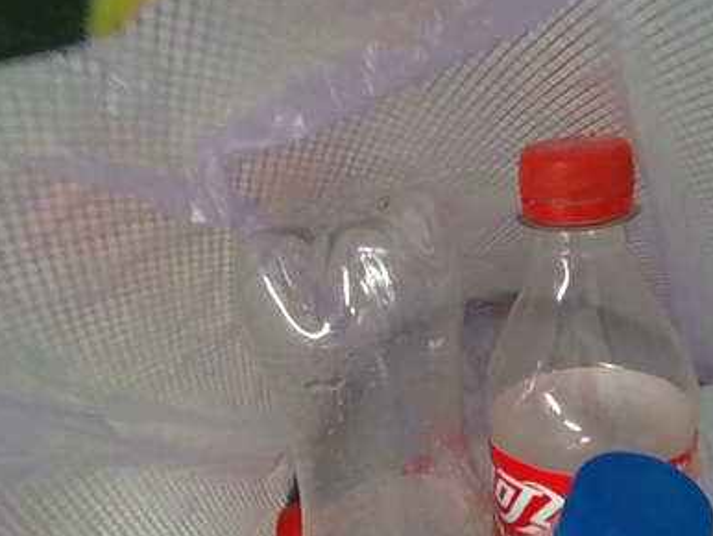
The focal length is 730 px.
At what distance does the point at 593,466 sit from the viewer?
0.157m

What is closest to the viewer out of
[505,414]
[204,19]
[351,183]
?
[204,19]

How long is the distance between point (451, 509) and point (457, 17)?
143 millimetres

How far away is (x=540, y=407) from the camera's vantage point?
0.660 ft

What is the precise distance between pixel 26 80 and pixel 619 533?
0.453ft

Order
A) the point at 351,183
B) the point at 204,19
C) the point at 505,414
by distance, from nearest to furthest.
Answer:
the point at 204,19 → the point at 351,183 → the point at 505,414

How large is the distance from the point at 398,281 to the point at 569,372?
55 mm

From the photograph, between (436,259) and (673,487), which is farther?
(436,259)

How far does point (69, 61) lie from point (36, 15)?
0.093 feet

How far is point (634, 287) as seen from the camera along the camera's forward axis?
0.654 feet

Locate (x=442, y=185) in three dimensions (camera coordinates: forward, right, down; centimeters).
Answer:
(19.3, 2.3, -2.2)

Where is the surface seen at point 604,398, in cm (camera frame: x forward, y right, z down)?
(19.3, 6.9, 3.6)

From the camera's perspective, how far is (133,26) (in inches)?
5.07

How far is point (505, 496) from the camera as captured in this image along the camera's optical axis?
0.207 m

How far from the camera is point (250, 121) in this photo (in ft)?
0.496

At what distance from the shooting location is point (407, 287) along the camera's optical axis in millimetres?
203

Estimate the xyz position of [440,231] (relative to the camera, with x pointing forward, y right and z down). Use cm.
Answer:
(20.4, 2.4, -1.0)

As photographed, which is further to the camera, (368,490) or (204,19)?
(368,490)

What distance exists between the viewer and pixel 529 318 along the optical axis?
208mm

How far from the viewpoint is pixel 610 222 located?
0.186m

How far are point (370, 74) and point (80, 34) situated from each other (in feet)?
0.184

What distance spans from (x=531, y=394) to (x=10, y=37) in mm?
155
